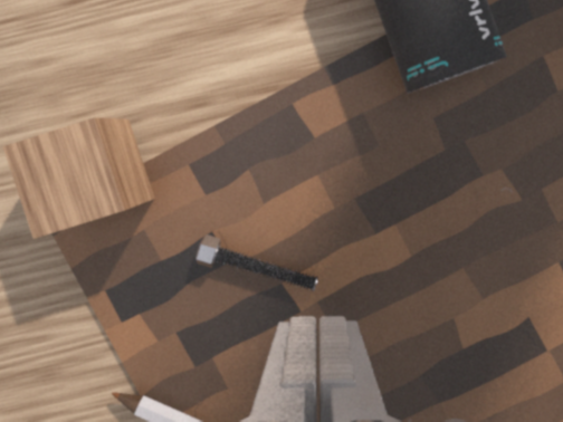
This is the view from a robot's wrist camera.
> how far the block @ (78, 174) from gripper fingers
3.5 in
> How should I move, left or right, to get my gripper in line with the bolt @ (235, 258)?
Left
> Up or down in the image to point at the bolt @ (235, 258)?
Up
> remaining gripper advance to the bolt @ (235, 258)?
1.7 in
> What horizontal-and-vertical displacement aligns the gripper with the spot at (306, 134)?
0.2 in to the left, 2.3 in up
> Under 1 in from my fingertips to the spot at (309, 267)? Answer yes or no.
No
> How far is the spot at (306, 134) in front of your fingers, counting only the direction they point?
2.0 in
